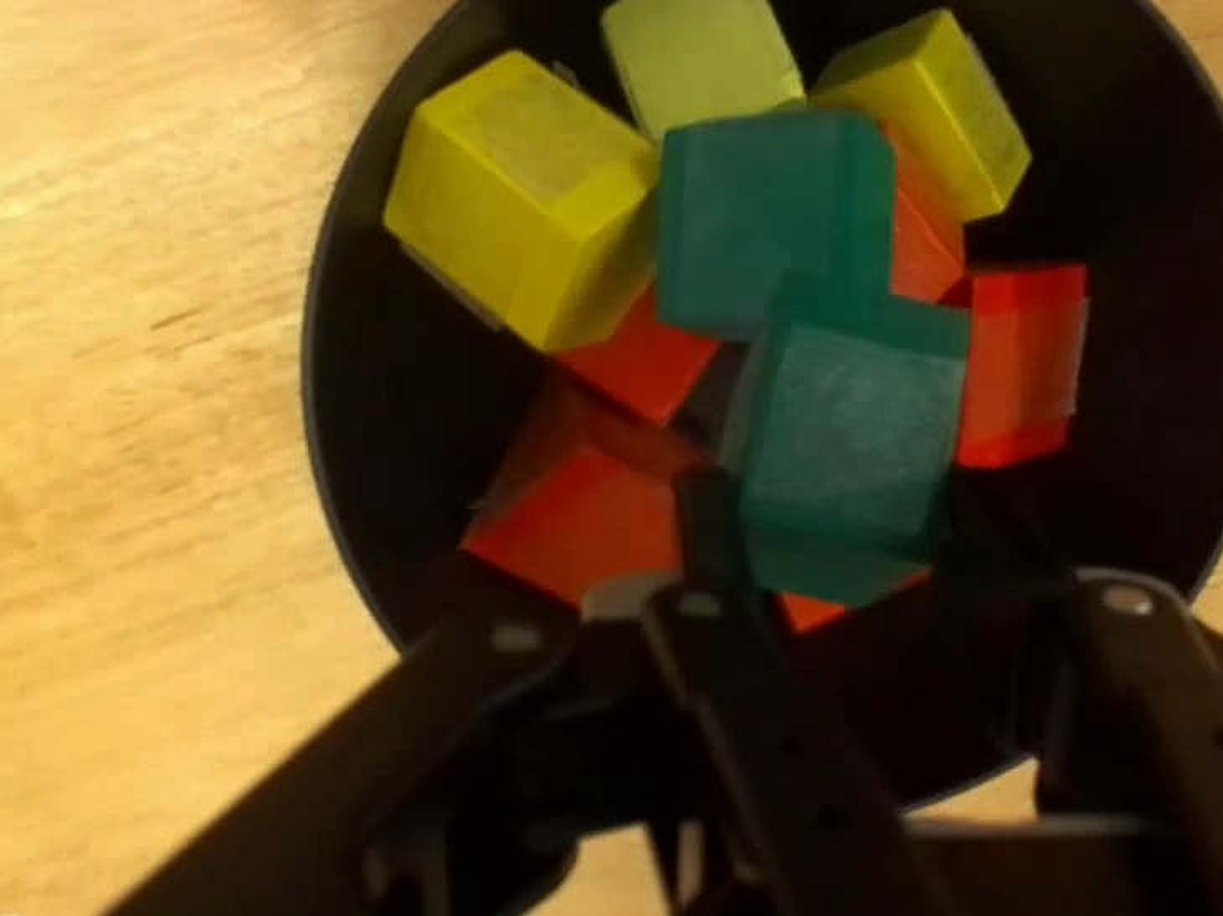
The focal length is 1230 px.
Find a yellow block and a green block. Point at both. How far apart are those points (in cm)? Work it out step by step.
Yellow block: pixel (530, 171), depth ≈ 19.8 cm
Green block: pixel (774, 180), depth ≈ 17.9 cm
Gap in the image plane ≈ 3.8 cm
Depth gap = 19.8 - 17.9 = 1.9 cm
Total distance = √(gap in the image plane² + depth gap²) = √(3.8² + 1.9²) = 4.2 cm
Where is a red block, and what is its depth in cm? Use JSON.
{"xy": [573, 519], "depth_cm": 23.7}
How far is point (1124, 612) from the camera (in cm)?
12.5
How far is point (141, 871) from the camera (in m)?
0.298
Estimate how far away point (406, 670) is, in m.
0.113
